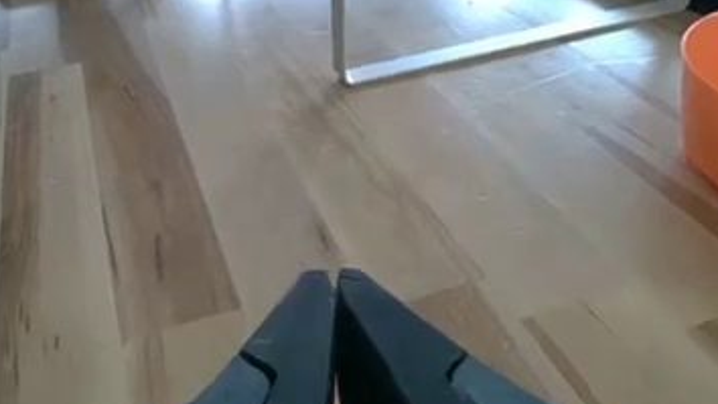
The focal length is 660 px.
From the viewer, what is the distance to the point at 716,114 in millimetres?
270

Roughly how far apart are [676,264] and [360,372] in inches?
8.12

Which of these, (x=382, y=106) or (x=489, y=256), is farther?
(x=382, y=106)

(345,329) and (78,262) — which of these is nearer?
(345,329)

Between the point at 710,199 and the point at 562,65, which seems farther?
the point at 562,65

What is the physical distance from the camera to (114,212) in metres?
0.28

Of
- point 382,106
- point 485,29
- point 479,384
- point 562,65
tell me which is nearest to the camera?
point 479,384

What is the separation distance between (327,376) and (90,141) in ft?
0.95

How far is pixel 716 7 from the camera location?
1.365ft

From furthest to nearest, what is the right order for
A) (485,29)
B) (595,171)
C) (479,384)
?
(485,29), (595,171), (479,384)

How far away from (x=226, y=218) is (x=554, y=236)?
131 millimetres

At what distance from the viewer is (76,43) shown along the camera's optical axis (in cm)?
41.5

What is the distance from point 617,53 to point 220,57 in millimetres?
225

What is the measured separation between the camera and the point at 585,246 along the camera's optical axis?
0.27 m

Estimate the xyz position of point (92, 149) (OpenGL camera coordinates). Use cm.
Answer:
(-13.3, 2.6, -32.1)

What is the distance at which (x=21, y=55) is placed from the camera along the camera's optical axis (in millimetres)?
403

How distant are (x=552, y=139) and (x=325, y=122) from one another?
107mm

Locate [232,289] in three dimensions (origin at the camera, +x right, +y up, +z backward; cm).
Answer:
(-4.8, -3.3, -24.8)

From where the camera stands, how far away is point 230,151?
31.8 cm

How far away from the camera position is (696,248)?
0.868ft

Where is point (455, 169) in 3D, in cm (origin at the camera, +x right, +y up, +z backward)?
(4.2, 1.5, -30.5)

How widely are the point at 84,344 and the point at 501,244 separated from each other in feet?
0.52

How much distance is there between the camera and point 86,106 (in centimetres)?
35.4
